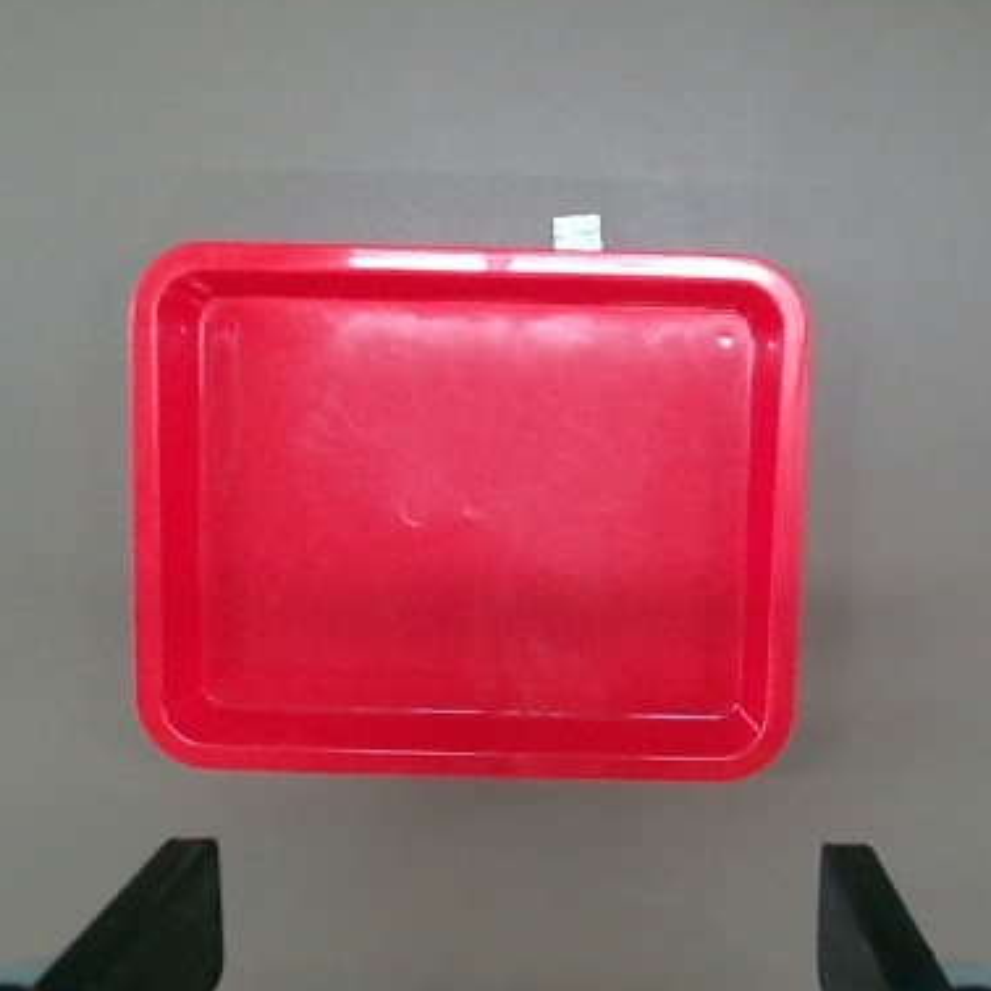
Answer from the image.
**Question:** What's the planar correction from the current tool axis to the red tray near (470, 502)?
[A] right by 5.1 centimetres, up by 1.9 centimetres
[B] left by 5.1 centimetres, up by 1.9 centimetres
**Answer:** [B]

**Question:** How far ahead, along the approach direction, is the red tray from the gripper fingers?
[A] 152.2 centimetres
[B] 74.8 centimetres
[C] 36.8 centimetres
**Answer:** [C]

